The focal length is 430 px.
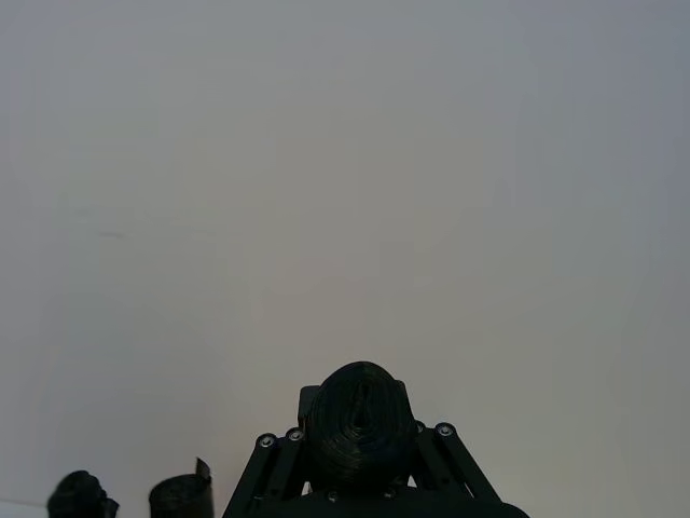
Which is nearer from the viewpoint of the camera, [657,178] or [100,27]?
[657,178]

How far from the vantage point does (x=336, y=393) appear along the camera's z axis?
139mm

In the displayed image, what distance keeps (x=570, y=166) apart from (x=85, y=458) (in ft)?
2.006

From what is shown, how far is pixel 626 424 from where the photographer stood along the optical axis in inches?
15.15

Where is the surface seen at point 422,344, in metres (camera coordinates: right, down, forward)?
(0.076, 0.082, 0.406)

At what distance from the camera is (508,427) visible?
406 mm

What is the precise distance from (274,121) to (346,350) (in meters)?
0.229

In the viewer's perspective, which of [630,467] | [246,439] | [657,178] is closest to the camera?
[657,178]

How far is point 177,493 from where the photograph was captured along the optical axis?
13.14 inches

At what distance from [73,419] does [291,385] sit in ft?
0.912

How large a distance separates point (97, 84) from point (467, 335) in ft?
1.413

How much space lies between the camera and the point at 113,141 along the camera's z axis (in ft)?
1.386

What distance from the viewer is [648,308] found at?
36.3 centimetres

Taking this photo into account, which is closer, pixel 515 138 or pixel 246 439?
pixel 515 138

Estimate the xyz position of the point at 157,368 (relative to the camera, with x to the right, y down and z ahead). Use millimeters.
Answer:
(-203, 120, 464)

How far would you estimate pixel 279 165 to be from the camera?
0.397 metres

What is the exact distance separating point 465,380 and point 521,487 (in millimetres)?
124

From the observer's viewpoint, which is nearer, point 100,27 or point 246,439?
point 100,27

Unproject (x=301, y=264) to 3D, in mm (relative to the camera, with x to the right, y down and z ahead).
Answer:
(-40, 5, 413)

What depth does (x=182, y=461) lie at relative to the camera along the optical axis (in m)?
0.482

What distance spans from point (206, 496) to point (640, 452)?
15.24 inches

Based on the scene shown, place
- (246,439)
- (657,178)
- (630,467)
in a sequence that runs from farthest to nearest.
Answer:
(246,439) > (630,467) > (657,178)

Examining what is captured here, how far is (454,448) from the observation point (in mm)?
140
